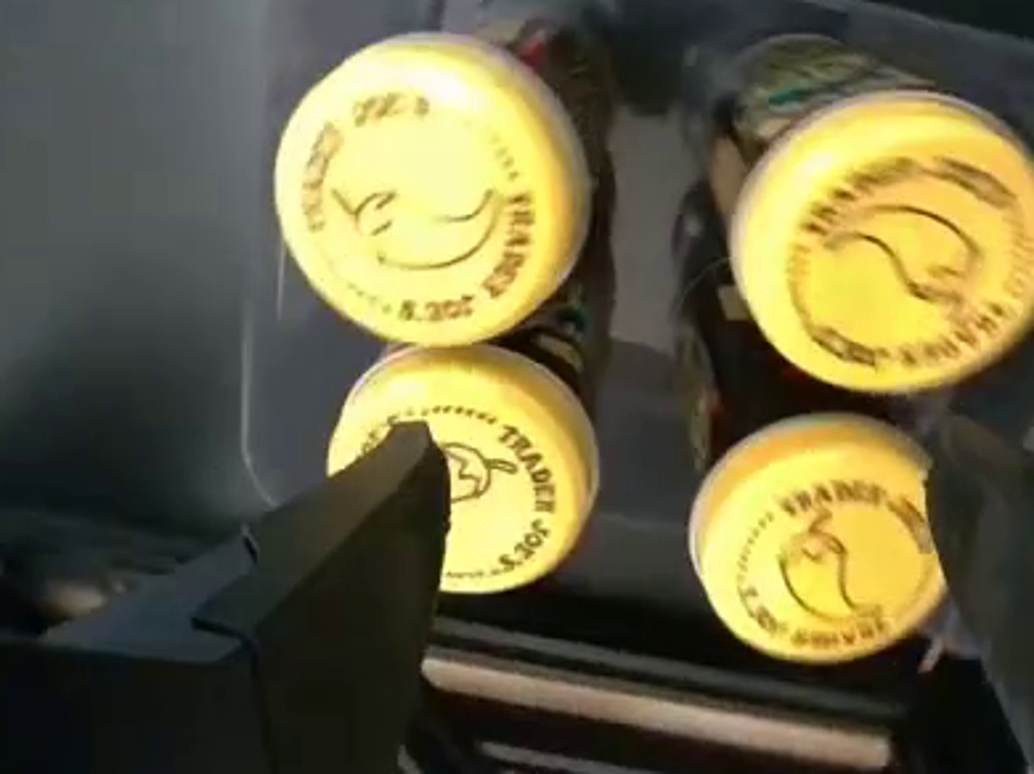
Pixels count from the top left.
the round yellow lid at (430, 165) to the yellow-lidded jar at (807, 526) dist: 9cm
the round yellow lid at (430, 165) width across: 5cm
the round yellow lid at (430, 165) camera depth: 13cm
